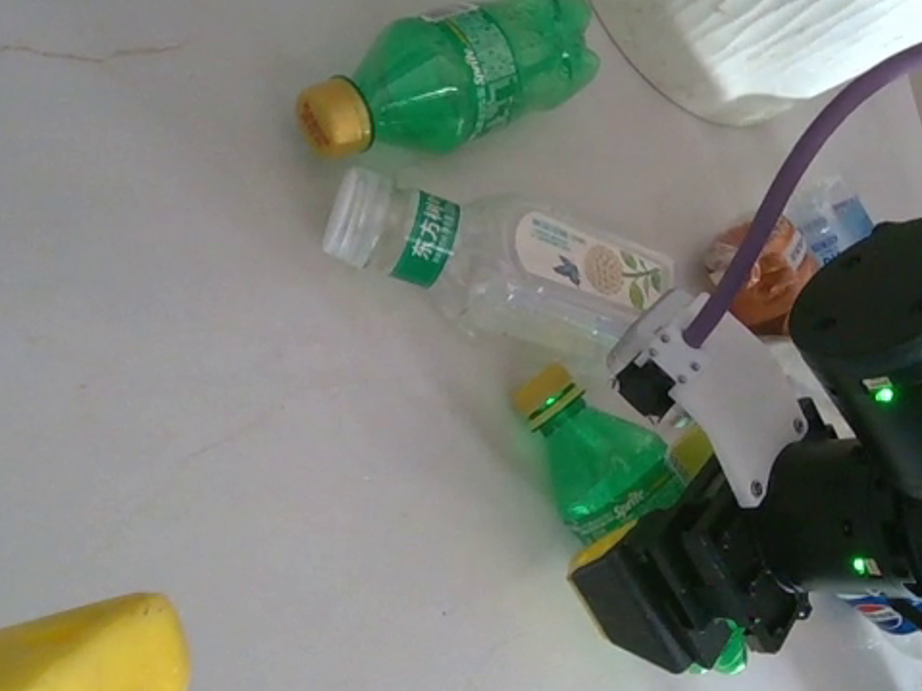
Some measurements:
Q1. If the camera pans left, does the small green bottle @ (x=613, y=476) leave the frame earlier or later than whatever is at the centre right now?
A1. Earlier

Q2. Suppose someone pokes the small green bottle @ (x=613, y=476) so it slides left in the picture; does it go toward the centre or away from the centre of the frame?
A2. Toward the centre

